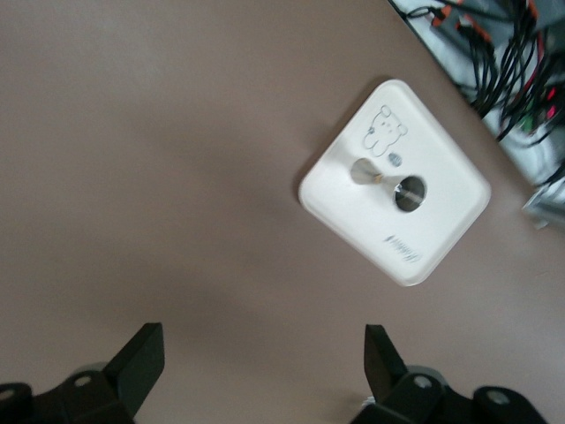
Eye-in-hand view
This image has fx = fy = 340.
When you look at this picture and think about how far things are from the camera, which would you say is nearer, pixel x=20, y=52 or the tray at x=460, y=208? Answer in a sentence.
The nearer one is pixel x=20, y=52.
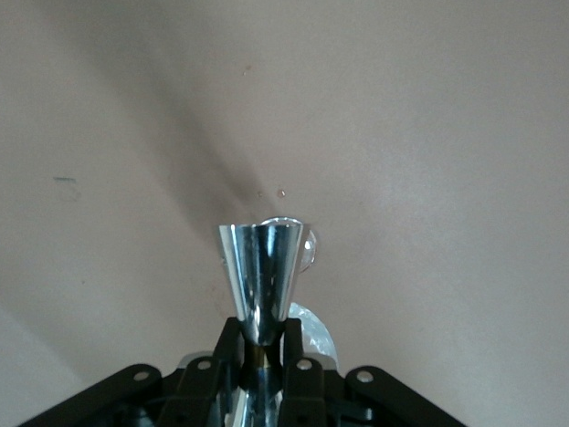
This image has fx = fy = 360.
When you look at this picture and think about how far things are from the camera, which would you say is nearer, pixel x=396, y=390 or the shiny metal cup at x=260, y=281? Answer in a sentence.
The nearer one is pixel x=396, y=390.
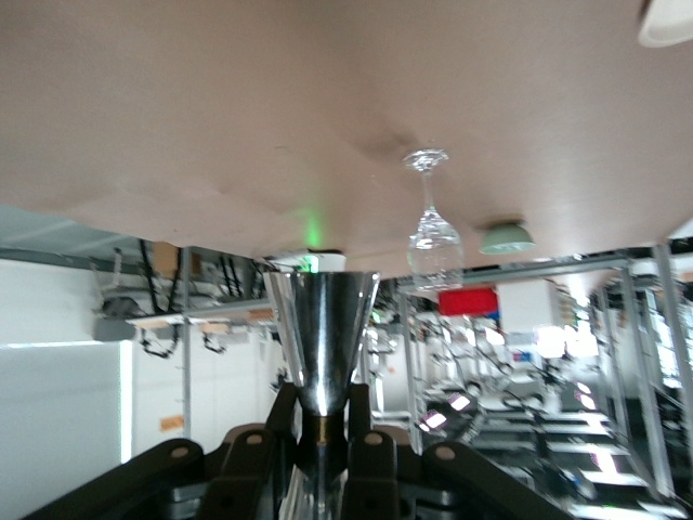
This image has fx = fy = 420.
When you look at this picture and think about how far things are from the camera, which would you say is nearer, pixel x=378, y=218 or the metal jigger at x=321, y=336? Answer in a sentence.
The nearer one is the metal jigger at x=321, y=336.
